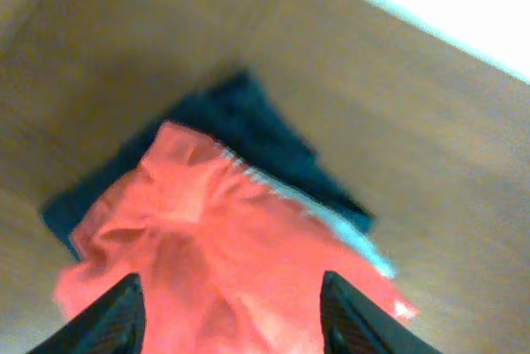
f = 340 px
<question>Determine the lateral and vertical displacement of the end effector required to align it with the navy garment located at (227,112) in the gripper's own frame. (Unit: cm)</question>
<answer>left by 0.7 centimeters; down by 3.5 centimeters</answer>
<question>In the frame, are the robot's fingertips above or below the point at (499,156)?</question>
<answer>below</answer>
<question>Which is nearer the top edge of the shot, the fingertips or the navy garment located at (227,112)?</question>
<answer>the navy garment located at (227,112)</answer>
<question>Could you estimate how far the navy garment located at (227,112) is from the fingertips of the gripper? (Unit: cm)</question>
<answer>29.2 centimeters</answer>
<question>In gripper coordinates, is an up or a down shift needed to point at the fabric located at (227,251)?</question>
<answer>down</answer>
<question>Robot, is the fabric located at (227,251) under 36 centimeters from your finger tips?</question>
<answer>yes</answer>
